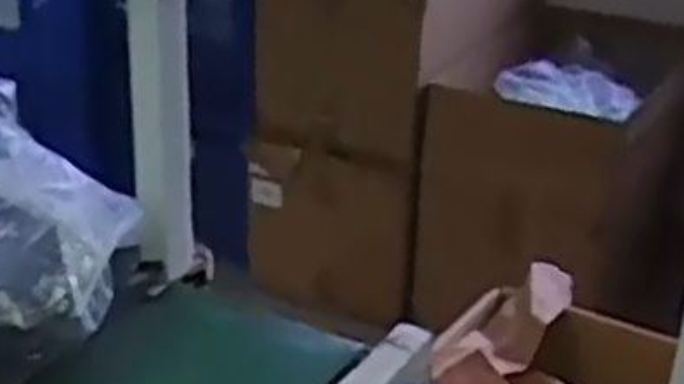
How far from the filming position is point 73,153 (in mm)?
2520

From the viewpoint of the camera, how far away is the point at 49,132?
2456mm

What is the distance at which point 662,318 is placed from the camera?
80.39 inches

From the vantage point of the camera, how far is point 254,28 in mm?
2003

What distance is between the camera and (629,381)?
58.63 inches

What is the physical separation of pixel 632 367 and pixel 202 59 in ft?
3.140

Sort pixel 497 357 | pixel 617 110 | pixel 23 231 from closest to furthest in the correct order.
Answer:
1. pixel 23 231
2. pixel 497 357
3. pixel 617 110

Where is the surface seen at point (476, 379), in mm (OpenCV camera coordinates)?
(161, 225, 1301)

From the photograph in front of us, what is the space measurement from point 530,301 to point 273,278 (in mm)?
818

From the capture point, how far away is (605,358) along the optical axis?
1489mm

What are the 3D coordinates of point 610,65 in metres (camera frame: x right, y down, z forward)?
(0.546, -0.258, 2.252)

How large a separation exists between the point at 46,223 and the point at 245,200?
45.41 inches

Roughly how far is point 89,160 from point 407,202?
844mm

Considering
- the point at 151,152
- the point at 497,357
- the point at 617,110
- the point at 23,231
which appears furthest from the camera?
the point at 617,110

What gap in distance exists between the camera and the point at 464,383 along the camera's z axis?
129.5 cm

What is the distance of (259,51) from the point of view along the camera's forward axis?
2.007 m

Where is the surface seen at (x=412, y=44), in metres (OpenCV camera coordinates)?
(0.123, -0.258, 1.919)

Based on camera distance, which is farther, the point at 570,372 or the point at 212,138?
the point at 212,138

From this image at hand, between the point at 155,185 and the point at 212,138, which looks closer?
the point at 155,185

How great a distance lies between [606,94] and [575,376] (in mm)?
651

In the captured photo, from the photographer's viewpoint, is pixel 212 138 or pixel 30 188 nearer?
pixel 30 188

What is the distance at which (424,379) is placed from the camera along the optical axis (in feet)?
3.655

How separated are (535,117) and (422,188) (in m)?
0.379
